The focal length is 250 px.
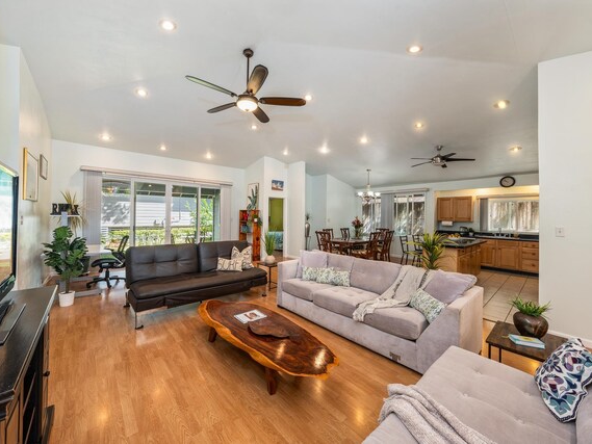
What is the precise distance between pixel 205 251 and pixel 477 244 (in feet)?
20.0

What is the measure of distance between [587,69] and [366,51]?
229 cm

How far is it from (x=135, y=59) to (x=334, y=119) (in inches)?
123

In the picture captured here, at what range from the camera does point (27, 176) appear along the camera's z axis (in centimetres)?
316

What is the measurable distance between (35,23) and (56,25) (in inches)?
7.5

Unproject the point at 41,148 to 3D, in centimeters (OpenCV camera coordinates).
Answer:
(-419, -121, 401)

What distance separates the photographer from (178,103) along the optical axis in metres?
4.16

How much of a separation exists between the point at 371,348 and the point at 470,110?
3.80 m

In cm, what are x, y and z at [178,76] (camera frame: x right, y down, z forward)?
(-168, -208, 353)

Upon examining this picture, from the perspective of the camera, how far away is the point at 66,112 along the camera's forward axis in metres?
4.19

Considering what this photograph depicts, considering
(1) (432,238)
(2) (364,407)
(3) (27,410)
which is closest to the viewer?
(3) (27,410)

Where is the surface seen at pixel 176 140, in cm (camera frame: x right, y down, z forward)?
(-265, -179, 547)

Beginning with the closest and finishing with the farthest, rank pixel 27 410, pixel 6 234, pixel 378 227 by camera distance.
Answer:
pixel 27 410 < pixel 6 234 < pixel 378 227

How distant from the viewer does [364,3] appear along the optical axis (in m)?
2.28

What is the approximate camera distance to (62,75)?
3.35 meters

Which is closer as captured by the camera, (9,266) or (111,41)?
(9,266)

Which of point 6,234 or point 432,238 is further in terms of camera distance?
point 432,238

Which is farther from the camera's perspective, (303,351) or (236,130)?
(236,130)

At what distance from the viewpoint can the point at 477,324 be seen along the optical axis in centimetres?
242

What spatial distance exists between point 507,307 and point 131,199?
7673mm

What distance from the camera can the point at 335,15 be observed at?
2.44 meters

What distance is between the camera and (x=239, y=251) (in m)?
4.36

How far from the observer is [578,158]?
280cm
